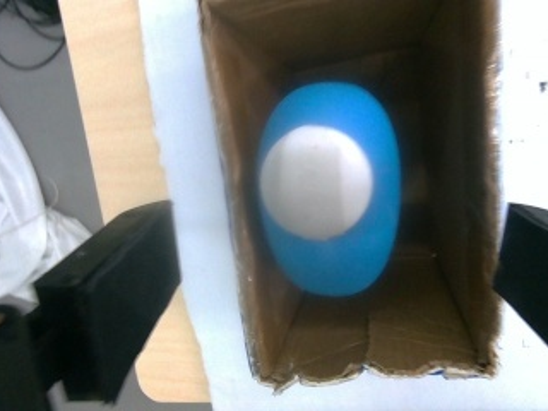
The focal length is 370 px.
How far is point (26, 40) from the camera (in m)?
1.06
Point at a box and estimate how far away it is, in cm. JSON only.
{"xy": [410, 47], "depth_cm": 25.6}
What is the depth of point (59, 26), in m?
1.03
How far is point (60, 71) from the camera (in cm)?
105.6
